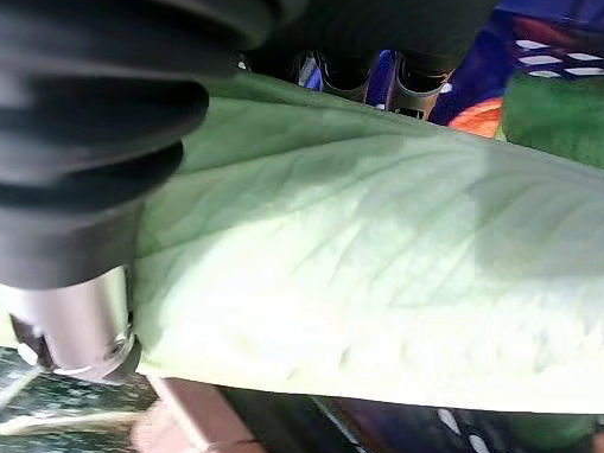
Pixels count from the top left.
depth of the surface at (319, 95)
About 9.5 centimetres.
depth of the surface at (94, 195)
About 5.6 centimetres.
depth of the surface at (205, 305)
About 9.0 centimetres.
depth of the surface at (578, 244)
About 9.7 centimetres.
